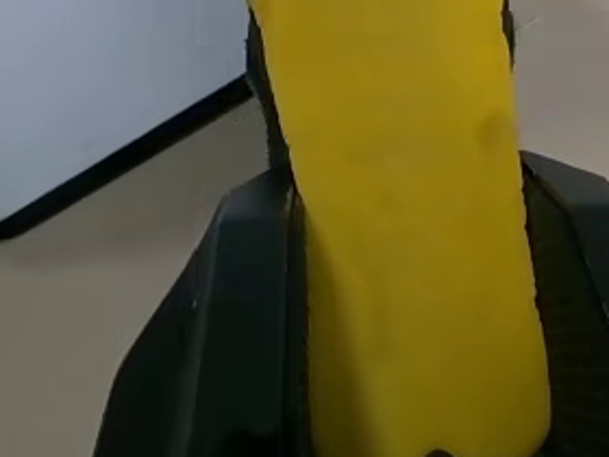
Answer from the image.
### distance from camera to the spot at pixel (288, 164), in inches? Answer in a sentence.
The spot at pixel (288, 164) is at a depth of 4 in.

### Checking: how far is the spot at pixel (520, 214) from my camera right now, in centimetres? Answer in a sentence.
The z-distance from the camera to the spot at pixel (520, 214) is 8 cm.

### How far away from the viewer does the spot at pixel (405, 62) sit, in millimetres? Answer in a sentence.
The spot at pixel (405, 62) sits 84 mm from the camera.

